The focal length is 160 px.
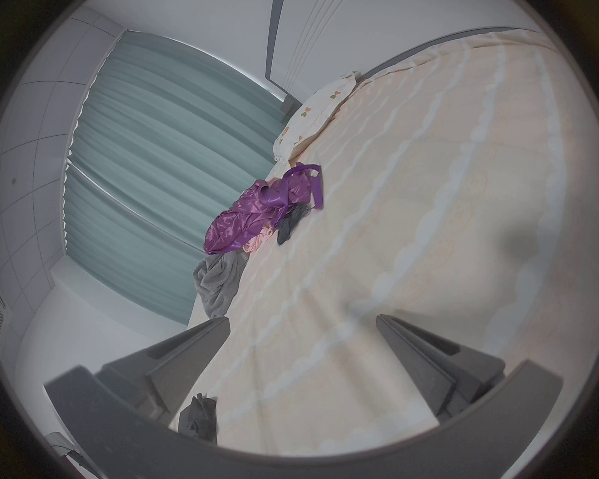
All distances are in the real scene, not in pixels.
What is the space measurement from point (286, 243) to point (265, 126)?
4.701 feet

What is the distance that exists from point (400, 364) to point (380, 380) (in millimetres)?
17

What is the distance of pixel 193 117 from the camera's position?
3.363ft

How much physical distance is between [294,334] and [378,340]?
0.307 ft

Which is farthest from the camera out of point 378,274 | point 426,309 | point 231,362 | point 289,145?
point 289,145

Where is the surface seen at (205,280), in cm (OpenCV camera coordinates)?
(-23.5, 10.1, 36.7)

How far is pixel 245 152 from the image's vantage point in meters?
1.309

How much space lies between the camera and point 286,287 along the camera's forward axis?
21.2cm

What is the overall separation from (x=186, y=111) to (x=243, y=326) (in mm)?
1689

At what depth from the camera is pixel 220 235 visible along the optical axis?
43.7 centimetres

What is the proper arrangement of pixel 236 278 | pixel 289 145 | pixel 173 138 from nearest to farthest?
1. pixel 236 278
2. pixel 289 145
3. pixel 173 138

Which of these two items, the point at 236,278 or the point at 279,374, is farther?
the point at 236,278

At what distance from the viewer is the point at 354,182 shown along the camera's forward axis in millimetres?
200

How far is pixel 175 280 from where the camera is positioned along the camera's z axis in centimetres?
173.8

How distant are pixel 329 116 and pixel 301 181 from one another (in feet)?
1.212

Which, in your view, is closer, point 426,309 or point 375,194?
point 426,309

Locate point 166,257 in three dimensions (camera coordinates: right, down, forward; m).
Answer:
(-1.556, 0.204, 1.567)

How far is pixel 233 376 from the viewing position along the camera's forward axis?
0.203m

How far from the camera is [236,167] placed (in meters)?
1.347

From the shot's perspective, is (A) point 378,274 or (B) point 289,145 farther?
(B) point 289,145

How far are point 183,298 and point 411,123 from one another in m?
2.671

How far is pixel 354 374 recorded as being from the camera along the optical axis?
0.089 metres

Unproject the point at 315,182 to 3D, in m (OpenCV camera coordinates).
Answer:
(0.029, -0.103, 0.282)
